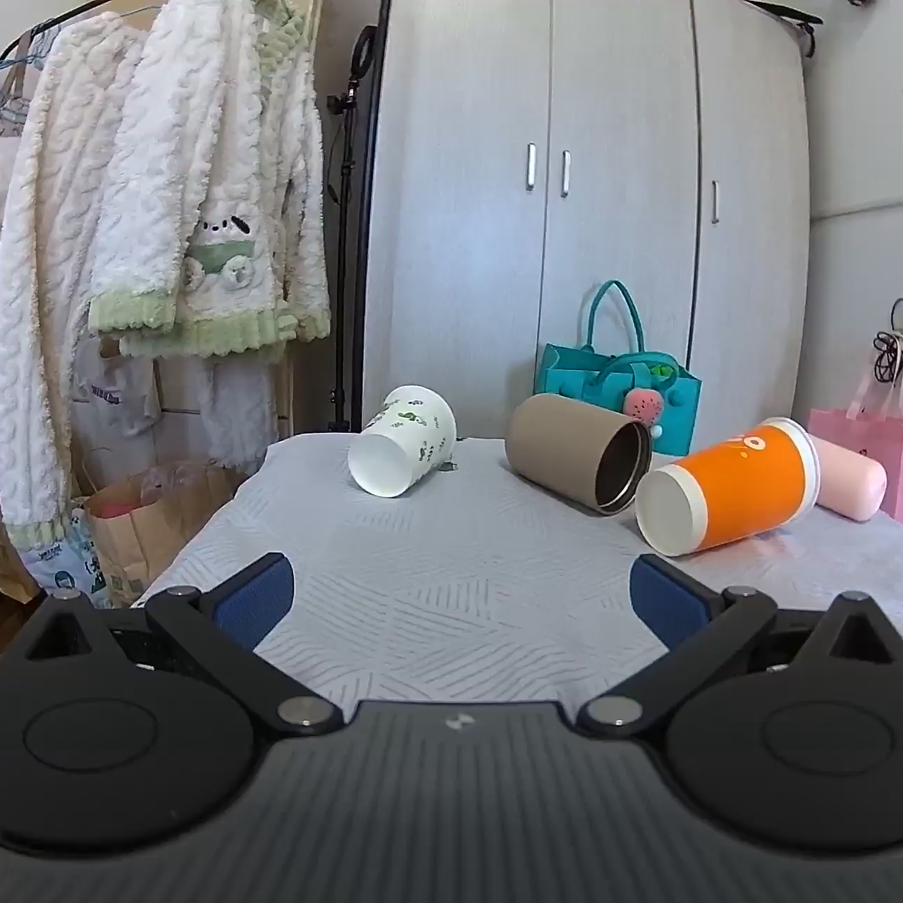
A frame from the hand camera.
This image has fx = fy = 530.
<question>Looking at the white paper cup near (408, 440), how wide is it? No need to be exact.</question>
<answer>6 cm</answer>
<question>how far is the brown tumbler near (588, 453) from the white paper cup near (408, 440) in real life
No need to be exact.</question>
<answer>13 cm</answer>
